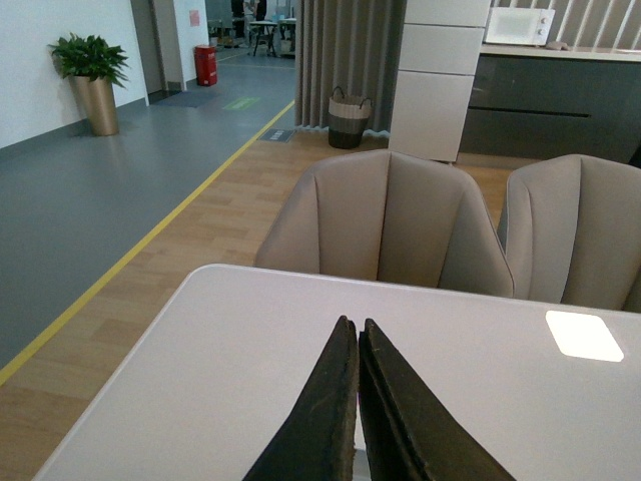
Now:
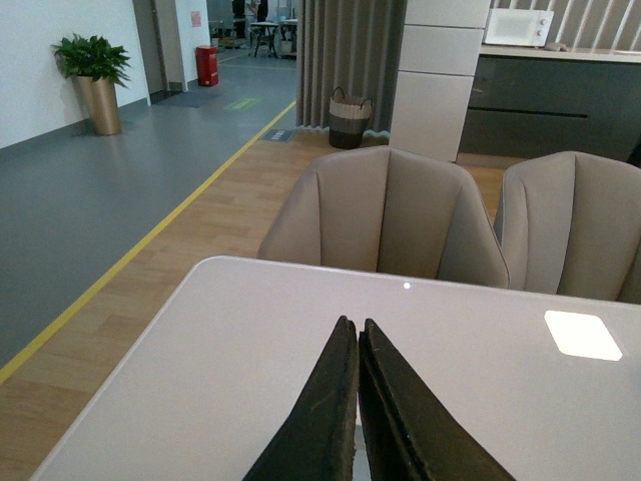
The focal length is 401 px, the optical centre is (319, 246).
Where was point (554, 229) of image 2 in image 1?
[559, 235]
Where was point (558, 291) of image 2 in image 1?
[562, 300]
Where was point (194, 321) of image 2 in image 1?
[188, 333]
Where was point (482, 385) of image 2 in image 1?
[487, 401]
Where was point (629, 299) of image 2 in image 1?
[635, 308]
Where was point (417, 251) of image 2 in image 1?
[418, 257]
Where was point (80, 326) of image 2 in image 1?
[76, 330]
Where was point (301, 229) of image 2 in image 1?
[300, 236]
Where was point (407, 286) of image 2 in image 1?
[407, 295]
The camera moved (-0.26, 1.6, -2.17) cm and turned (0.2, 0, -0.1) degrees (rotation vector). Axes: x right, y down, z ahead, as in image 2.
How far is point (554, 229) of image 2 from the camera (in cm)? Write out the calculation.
In image 1: (559, 235)
Lens distortion: small
Without the rotation = (559, 235) rotated by (-0.2, 0, 0.1) degrees = (559, 237)
Disparity in y = 237 - 229 = 8 px, too small to triangulate
Depth: about 85.1 cm
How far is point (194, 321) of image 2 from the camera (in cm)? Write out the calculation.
In image 1: (188, 333)
Lens distortion: small
Without the rotation = (188, 333) rotated by (-0.2, 0, 0.1) degrees = (188, 334)
Disparity in y = 334 - 321 = 13 px
Pixels from centre = 334 - 246 = 88 px
Depth = (focal length * move down - pixels from centre * move ahead) / disparity = (401 * 1.6 - 88 * (-2.17)) / 13 = (641.6 - (-190.96)) / 13 = 832.56 / 13 = 64.0 cm
